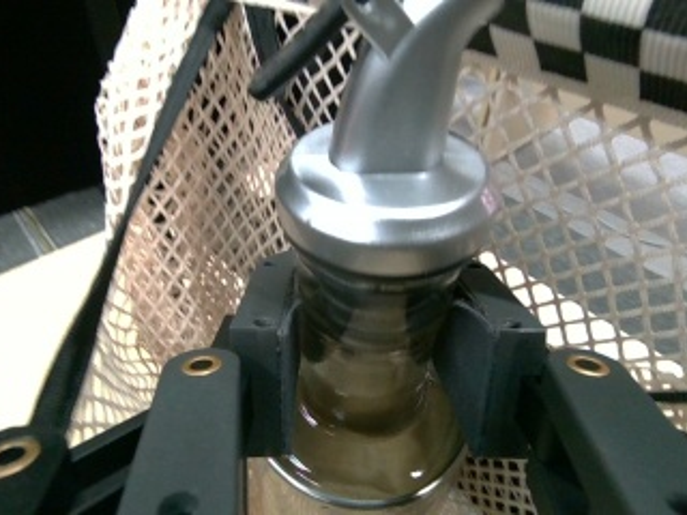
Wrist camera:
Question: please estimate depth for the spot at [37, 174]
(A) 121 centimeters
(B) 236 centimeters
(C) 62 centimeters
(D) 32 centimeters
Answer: (A) 121 centimeters

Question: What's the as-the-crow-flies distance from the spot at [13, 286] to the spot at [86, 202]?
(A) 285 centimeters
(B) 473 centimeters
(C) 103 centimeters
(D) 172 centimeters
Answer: (C) 103 centimeters

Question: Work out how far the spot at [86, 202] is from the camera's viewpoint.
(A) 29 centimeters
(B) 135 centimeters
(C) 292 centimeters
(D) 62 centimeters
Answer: (B) 135 centimeters

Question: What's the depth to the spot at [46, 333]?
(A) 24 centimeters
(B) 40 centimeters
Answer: (B) 40 centimeters

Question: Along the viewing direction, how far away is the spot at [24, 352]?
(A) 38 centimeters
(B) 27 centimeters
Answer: (A) 38 centimeters

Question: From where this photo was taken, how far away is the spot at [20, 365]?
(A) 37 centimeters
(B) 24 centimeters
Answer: (A) 37 centimeters

